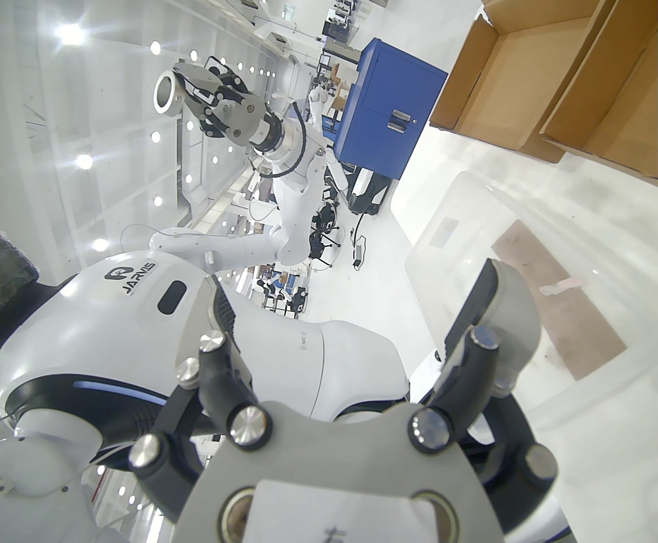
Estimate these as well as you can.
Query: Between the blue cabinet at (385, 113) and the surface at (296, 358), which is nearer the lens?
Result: surface at (296, 358)
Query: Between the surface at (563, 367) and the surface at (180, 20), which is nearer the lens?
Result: surface at (563, 367)
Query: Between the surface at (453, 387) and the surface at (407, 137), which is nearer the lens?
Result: surface at (453, 387)
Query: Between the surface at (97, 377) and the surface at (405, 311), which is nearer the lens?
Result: surface at (97, 377)
